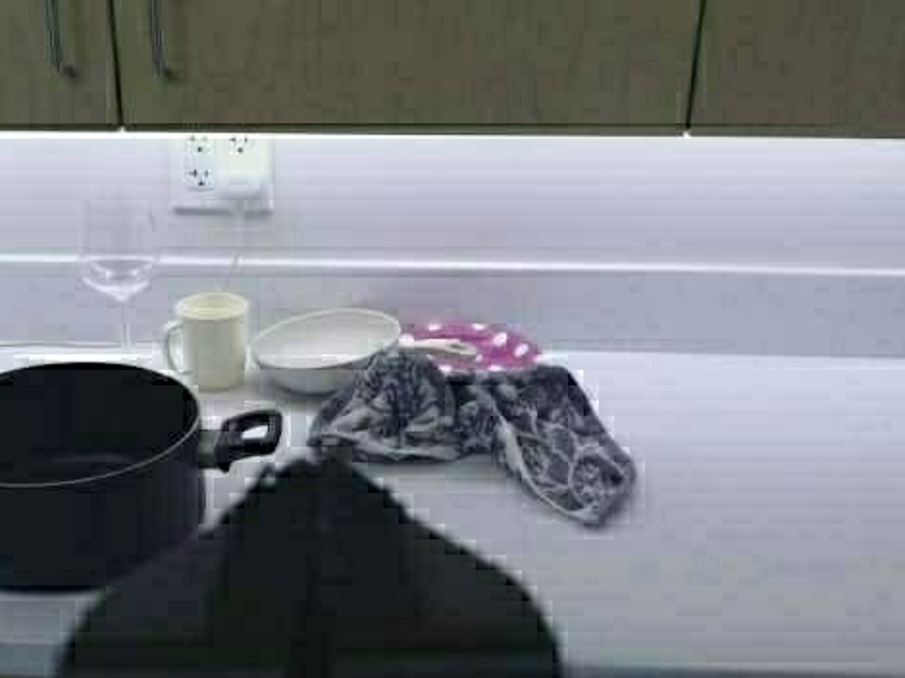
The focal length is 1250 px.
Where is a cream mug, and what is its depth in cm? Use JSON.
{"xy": [208, 339], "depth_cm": 123.7}
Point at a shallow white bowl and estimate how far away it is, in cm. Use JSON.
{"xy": [324, 347], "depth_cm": 130.9}
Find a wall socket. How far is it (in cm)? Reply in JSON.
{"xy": [220, 170], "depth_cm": 129.7}
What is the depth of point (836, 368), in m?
1.32
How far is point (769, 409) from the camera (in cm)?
123.2
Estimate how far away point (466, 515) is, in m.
1.05
